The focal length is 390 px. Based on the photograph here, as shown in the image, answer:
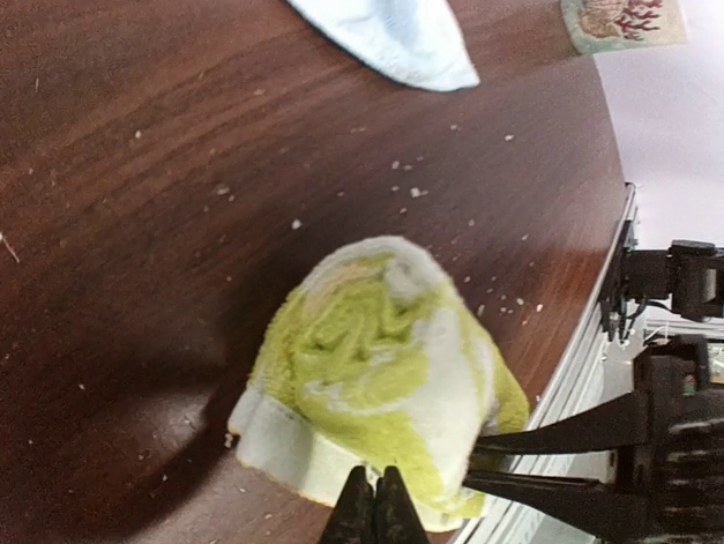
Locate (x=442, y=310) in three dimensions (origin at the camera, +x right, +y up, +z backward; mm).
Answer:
(19, -9, -90)

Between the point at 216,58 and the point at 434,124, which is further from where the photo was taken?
the point at 434,124

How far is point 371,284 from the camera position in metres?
0.103

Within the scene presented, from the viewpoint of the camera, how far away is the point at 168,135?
96 mm

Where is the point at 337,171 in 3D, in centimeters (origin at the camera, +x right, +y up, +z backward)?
(-0.9, 3.6, -13.6)

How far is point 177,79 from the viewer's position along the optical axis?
0.318 ft

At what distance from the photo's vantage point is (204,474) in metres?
0.102

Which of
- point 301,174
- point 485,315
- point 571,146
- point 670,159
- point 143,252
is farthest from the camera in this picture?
point 670,159

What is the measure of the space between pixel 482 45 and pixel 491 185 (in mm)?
93

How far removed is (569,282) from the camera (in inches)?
11.67

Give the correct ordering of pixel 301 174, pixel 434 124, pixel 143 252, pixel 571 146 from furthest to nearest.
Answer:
pixel 571 146 → pixel 434 124 → pixel 301 174 → pixel 143 252

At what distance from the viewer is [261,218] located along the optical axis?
0.384 ft

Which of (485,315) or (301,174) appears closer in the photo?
(301,174)

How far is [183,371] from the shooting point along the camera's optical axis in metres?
0.100

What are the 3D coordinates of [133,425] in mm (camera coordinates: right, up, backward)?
(-64, -42, -89)

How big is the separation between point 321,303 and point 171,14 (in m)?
0.102

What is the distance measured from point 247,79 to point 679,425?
191 mm

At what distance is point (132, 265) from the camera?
9.1 cm

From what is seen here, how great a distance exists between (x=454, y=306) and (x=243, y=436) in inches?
2.64

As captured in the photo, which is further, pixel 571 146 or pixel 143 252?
pixel 571 146

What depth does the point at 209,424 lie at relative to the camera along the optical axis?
0.105 meters

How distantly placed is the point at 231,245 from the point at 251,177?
0.022 metres

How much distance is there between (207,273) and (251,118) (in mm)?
50
